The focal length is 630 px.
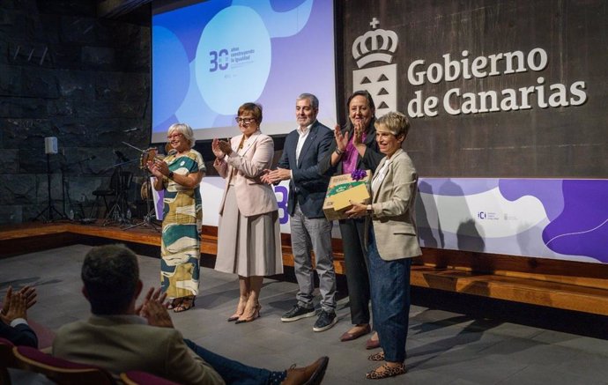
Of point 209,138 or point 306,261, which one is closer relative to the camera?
point 306,261

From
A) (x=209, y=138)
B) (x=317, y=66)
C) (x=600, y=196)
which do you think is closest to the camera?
(x=600, y=196)

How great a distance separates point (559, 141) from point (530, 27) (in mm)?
794

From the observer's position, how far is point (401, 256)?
3051mm

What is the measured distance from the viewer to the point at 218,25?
6.63 meters

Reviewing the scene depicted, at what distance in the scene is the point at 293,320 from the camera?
14.0 ft

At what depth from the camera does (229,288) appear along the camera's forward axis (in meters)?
5.48

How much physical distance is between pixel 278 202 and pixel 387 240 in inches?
102

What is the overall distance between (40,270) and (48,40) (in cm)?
355

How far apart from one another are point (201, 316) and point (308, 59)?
250 centimetres

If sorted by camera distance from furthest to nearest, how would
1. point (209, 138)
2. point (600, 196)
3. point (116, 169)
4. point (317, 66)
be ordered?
point (116, 169)
point (209, 138)
point (317, 66)
point (600, 196)

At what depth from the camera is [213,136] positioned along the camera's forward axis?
22.3 ft

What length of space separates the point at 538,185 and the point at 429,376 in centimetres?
153

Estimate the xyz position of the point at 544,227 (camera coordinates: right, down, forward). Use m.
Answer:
(1.51, 0.22, 3.98)

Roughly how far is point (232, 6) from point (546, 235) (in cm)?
400

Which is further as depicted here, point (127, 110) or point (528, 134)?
point (127, 110)

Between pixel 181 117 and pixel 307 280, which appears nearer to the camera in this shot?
pixel 307 280

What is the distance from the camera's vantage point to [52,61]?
860 centimetres

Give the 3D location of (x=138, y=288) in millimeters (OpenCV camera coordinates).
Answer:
(-469, 273, 1804)

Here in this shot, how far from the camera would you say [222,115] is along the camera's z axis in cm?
670

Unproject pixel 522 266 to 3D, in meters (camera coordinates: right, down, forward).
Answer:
(1.49, 0.51, 4.34)

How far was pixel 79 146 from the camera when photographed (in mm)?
8812

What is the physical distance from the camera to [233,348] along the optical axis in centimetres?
377
